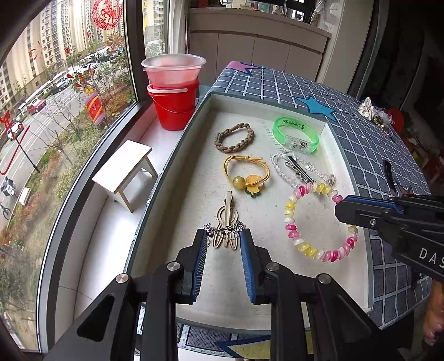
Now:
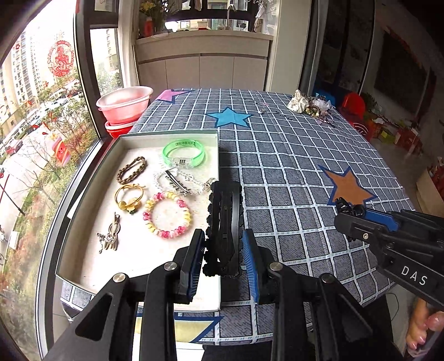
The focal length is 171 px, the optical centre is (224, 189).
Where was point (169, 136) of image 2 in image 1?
[277, 110]
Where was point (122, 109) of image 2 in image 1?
[170, 73]
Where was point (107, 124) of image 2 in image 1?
[150, 87]
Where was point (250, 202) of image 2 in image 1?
hidden
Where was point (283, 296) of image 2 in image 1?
on the gripper
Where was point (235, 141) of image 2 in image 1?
hidden
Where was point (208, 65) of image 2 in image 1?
[263, 48]
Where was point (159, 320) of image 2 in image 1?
on the gripper
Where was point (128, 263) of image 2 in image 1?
hidden
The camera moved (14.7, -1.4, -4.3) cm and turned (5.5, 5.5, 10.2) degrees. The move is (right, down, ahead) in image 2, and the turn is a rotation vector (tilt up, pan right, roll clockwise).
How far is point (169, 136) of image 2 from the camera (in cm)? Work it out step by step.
Same point in image 1: (277, 110)
Lens distortion: too large to triangulate
Depth: about 31.1 cm
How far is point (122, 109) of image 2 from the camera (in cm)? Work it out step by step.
Same point in image 1: (170, 73)
Lens distortion: too large to triangulate
Depth: about 80.7 cm
